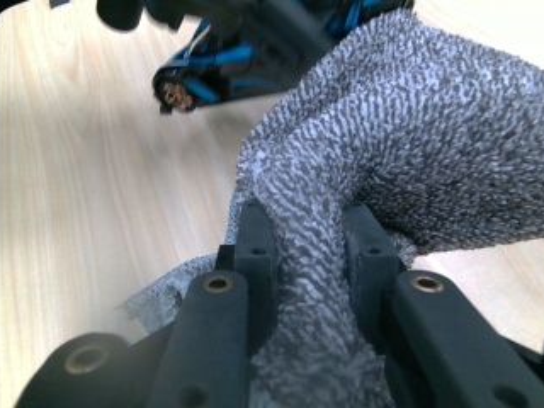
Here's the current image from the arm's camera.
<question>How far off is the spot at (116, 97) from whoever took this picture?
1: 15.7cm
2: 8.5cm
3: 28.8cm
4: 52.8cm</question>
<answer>3</answer>
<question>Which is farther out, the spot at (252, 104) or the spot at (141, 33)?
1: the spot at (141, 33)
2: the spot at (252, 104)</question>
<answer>1</answer>
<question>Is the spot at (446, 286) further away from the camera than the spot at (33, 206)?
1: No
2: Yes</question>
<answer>1</answer>
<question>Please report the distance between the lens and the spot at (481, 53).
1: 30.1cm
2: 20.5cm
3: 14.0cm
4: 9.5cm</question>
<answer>4</answer>
